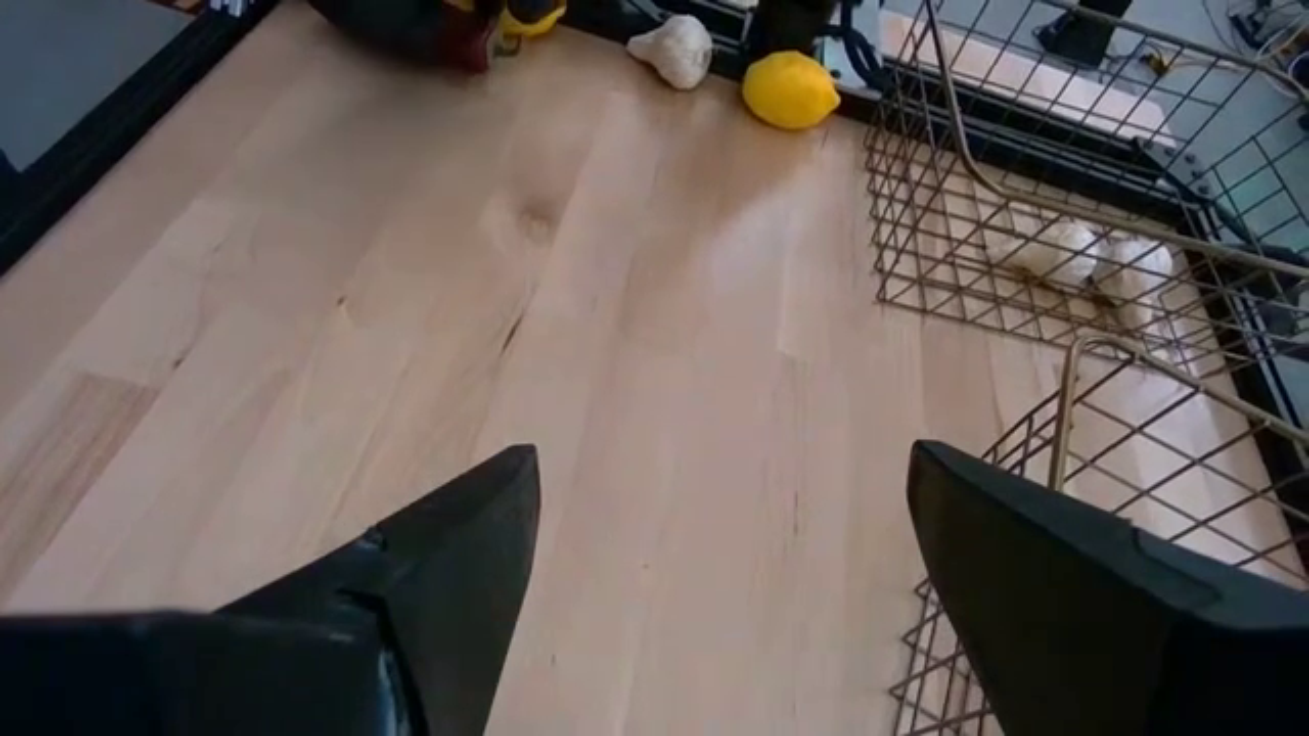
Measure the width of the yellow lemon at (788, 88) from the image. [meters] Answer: 0.066 m
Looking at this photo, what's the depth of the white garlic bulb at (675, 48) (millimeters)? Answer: 478 mm
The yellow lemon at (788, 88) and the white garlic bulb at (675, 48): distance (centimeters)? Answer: 8.7 cm
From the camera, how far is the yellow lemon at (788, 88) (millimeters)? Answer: 474 mm
